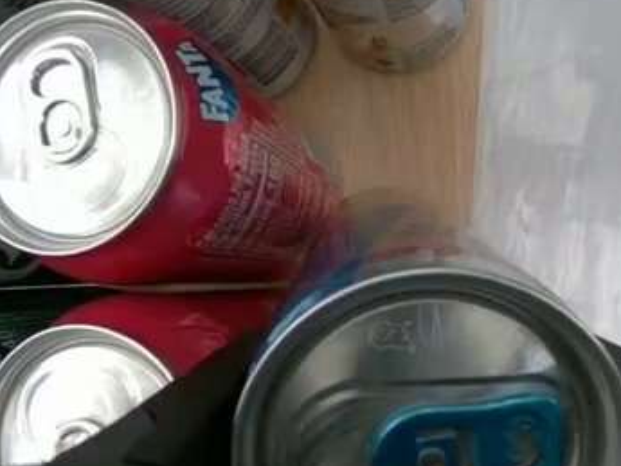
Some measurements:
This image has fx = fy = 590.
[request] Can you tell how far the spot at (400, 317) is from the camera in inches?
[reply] approximately 2.9 inches
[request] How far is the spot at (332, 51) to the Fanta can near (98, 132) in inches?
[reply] approximately 5.3 inches
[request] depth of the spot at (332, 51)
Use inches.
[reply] approximately 9.5 inches
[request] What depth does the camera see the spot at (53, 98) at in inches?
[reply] approximately 5.1 inches
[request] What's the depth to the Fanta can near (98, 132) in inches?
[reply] approximately 5.0 inches
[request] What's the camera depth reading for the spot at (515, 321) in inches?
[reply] approximately 2.8 inches
